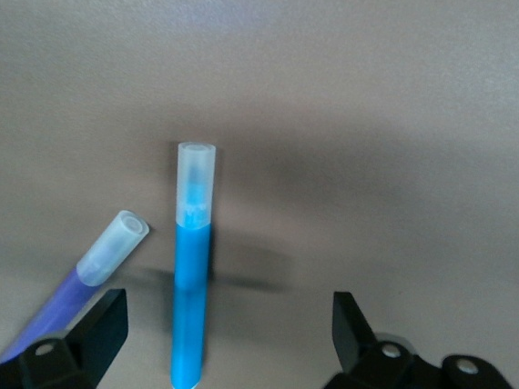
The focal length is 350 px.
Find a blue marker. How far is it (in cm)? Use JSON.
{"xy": [195, 156], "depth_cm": 14.6}
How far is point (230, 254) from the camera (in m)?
0.167
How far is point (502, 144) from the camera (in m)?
0.154
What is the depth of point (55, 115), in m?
0.146
